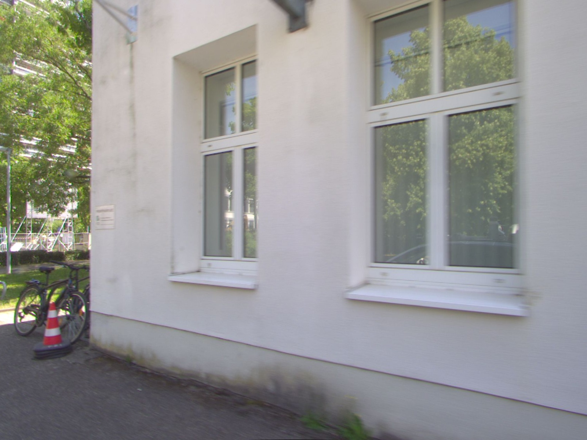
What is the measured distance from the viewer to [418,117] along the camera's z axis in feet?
9.54

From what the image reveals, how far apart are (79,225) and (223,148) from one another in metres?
67.3

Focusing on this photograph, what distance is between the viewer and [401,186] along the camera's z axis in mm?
3434

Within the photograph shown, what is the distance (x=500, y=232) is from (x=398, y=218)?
33.9 inches

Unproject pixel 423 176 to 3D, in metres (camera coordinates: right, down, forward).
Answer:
(1.20, -0.38, 3.34)

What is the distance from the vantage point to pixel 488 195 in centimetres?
294

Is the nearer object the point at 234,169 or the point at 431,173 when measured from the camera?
the point at 431,173

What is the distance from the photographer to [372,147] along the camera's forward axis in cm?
309

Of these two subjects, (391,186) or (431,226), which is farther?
(391,186)

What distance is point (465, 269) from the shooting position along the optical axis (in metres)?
2.66

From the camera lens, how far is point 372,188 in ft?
10.1

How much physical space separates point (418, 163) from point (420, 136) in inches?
9.2

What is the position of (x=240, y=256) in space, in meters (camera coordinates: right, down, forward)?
(-0.56, 0.38, 3.82)

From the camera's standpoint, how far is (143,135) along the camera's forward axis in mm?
4167

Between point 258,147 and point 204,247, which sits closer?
point 258,147

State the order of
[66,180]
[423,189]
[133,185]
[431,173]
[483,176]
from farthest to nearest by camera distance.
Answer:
[66,180] > [133,185] > [423,189] > [483,176] > [431,173]

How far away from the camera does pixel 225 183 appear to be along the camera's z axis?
15.2 ft

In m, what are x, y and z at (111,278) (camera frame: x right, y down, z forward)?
(-2.22, 0.69, 4.39)

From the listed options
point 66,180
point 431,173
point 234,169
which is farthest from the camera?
point 66,180

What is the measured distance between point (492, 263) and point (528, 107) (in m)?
1.24

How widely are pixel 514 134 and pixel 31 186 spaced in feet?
73.2

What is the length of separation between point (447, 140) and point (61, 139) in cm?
1595

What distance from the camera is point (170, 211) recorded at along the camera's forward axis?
385 cm
